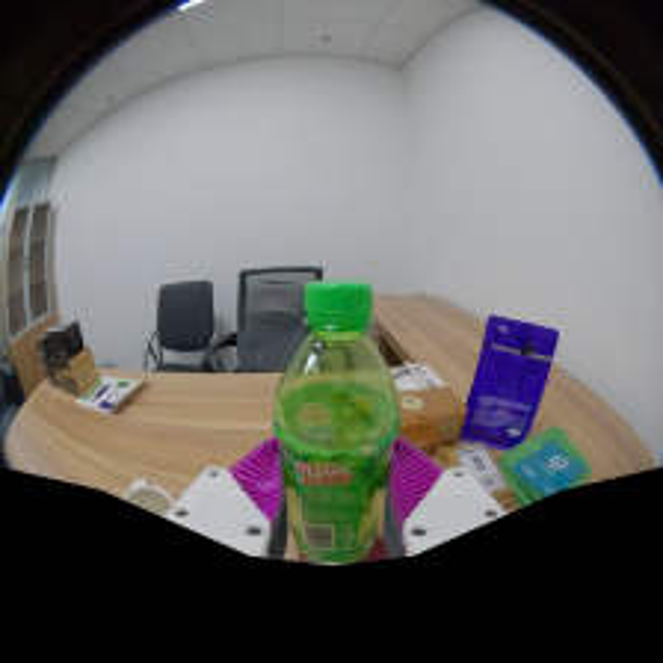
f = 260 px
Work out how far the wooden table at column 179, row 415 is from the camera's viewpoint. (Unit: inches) ~14.9 in
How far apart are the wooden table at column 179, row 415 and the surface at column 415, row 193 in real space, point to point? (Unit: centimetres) ~161.0 cm
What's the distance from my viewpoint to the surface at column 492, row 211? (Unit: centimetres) ~80.9 cm
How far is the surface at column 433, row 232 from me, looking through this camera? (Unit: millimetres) ~1264 mm
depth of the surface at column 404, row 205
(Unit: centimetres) ~143.6 cm
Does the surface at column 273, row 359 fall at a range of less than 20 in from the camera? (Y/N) N
